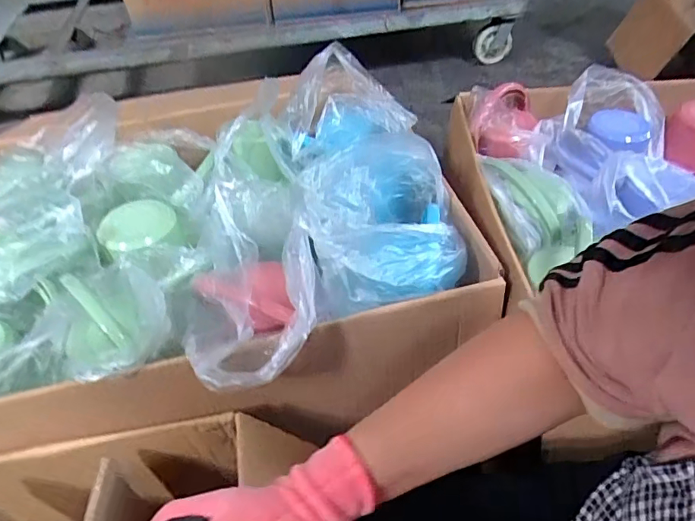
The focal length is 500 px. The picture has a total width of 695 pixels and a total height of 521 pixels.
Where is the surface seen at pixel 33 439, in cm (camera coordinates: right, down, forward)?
(-30.4, 17.4, 49.2)

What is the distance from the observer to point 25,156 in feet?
2.46

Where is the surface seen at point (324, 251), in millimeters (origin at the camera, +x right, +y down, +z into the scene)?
(-21, -8, 465)

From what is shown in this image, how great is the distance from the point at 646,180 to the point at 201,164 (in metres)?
0.63

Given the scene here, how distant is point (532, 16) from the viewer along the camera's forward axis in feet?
5.71

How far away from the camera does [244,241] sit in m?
0.53

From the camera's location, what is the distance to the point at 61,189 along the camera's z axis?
0.65m

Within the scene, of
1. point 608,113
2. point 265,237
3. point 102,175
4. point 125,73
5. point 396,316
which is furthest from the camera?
point 125,73

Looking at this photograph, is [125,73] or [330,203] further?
[125,73]

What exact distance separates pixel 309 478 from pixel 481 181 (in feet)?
1.60

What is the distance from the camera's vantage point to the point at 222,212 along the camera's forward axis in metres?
0.55

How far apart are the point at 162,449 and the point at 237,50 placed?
1.31 meters

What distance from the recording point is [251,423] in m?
0.51

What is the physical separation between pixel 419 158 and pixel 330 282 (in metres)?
0.23

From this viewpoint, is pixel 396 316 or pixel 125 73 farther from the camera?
pixel 125 73

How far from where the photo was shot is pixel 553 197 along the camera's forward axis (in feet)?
2.11

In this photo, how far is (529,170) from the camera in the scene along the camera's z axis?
0.68m

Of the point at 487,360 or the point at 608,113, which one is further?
the point at 608,113

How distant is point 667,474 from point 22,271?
0.63 metres

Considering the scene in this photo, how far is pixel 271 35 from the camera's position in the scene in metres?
1.50

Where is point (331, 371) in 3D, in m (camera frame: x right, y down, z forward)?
(-0.017, 0.123, 0.551)

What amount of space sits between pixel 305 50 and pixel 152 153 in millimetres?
963

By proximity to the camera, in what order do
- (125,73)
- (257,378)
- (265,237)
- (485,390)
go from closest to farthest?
(485,390), (257,378), (265,237), (125,73)
